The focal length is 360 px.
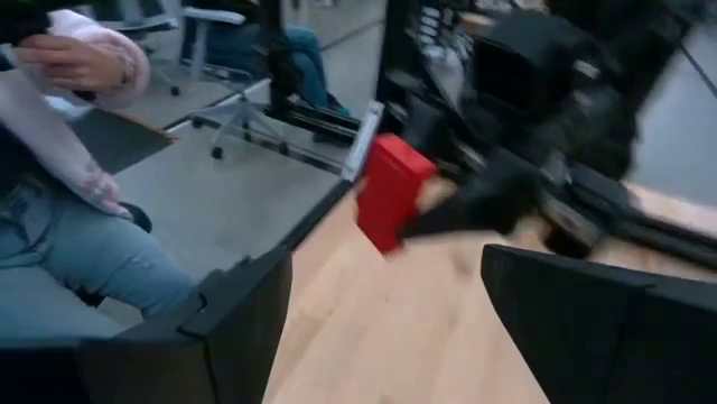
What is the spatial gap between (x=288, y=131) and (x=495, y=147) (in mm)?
2270

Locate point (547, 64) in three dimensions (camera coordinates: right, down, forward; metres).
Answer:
(0.102, -0.073, 0.194)

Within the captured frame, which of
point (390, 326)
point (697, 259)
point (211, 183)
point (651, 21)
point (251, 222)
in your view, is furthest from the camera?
point (211, 183)

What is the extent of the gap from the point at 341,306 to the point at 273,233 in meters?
1.283

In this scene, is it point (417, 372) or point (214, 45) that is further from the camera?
point (214, 45)

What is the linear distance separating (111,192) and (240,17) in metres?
1.145

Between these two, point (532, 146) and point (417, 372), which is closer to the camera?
point (532, 146)

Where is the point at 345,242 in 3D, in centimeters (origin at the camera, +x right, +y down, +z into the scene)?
(-1.8, 6.2, 54.1)

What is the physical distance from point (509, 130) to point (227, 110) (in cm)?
239.1

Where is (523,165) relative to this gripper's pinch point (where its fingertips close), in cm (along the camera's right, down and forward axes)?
(8.1, -3.8, 9.0)

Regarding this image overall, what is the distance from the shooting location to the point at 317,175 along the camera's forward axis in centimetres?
205.5

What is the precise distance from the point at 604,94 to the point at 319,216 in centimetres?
42.1

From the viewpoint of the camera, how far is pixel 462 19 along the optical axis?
5.758 feet

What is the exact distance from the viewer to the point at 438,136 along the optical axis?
0.244 m

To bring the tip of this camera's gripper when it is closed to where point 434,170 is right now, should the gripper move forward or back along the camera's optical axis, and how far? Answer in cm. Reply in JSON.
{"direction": "forward", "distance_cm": 7.7}

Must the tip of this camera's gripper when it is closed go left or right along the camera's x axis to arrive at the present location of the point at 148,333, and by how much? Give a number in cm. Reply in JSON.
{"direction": "left", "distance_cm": 4.5}

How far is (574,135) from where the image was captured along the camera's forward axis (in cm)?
23.3

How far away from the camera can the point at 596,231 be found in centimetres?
19.6

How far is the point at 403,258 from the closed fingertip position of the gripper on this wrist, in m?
0.425

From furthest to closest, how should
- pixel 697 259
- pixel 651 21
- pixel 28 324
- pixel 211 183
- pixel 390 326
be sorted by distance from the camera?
pixel 211 183
pixel 28 324
pixel 697 259
pixel 390 326
pixel 651 21

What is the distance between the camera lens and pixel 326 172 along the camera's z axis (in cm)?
209.0

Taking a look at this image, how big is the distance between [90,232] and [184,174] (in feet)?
4.006

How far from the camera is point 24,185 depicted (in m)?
0.734

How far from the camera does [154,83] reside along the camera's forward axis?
278.8 cm

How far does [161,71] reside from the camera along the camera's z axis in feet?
8.959

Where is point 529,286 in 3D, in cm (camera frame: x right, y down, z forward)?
(3.9, 1.9, 8.2)

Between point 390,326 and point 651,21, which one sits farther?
point 390,326
